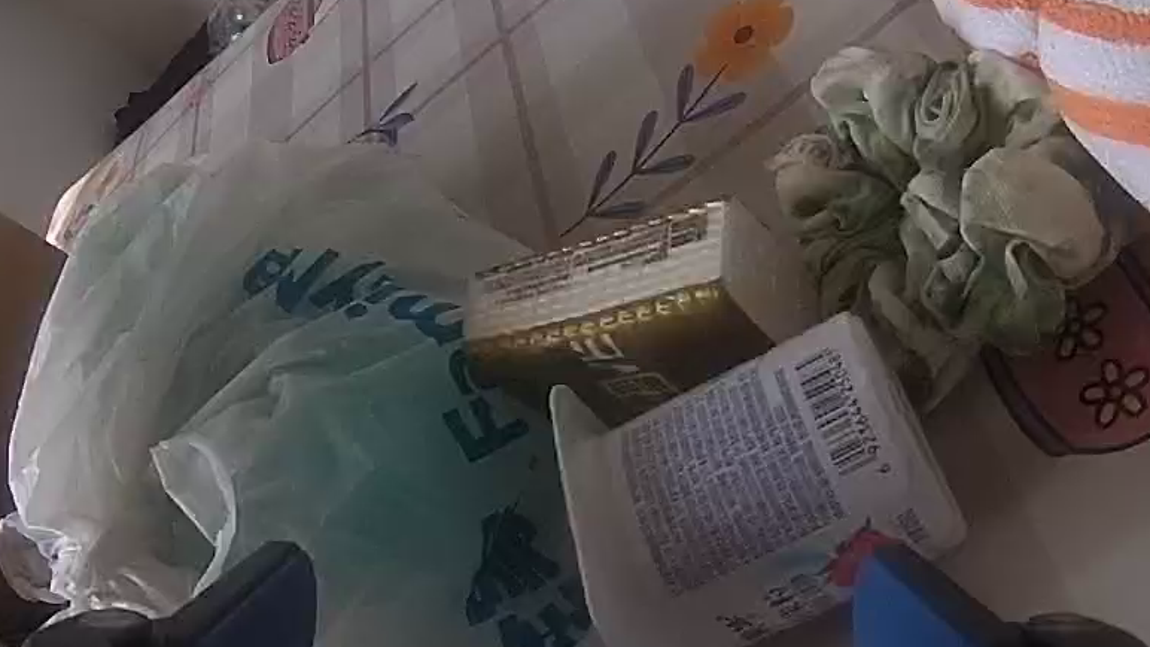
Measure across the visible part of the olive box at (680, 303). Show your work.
Physical size ≈ 8.0 cm
Edges: (474, 373), (802, 263)
Size in the image = √((802 − 474)² + (373 − 263)²) = 346 px
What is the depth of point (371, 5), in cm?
56.5
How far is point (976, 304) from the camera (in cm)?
20.0
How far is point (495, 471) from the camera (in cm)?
25.9
